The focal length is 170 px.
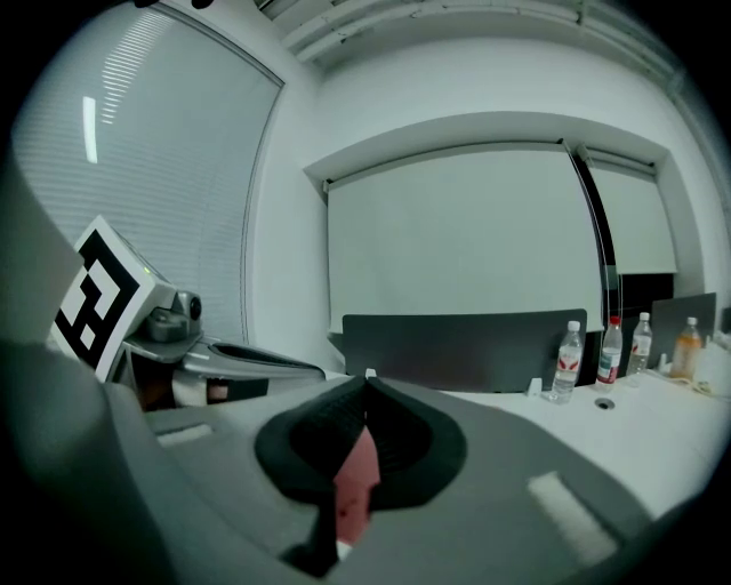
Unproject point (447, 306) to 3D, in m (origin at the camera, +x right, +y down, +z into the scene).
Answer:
(0.324, 0.054, 0.654)

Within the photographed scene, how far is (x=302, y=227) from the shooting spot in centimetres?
79.1

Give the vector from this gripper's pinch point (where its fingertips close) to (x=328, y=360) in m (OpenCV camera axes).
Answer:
(-0.208, 0.326, 0.816)

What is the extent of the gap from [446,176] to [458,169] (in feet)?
0.221

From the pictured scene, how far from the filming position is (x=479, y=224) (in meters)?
0.592

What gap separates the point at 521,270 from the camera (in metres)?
0.528

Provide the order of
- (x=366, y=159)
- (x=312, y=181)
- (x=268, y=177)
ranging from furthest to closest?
(x=312, y=181), (x=366, y=159), (x=268, y=177)

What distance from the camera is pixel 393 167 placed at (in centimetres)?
73.8

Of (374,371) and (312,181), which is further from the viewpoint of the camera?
(312,181)

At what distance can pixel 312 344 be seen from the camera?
0.824m

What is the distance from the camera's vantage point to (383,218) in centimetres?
76.6

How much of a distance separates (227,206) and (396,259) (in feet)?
2.328

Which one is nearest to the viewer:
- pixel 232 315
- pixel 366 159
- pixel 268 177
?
pixel 232 315

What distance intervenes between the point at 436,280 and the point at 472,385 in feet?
1.337

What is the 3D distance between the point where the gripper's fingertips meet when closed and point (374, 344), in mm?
497

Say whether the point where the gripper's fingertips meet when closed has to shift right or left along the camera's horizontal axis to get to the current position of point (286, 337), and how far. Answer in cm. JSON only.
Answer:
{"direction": "left", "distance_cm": 33.9}

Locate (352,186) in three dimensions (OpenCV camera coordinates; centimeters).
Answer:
(-7.6, -57.1, 83.5)

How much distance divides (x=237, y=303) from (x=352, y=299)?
0.498 m

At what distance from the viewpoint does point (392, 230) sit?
748mm

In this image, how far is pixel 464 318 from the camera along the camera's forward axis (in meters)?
0.453

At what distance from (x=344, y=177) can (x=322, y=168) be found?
0.131 m

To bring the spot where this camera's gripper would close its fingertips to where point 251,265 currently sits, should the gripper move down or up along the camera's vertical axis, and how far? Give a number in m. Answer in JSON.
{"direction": "up", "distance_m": 0.156}

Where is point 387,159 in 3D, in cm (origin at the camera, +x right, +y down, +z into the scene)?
(10.9, -68.8, 75.0)

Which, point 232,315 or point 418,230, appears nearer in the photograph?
point 232,315

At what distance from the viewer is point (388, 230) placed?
755mm

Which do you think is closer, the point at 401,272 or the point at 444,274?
the point at 444,274

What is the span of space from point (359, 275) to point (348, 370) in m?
0.428
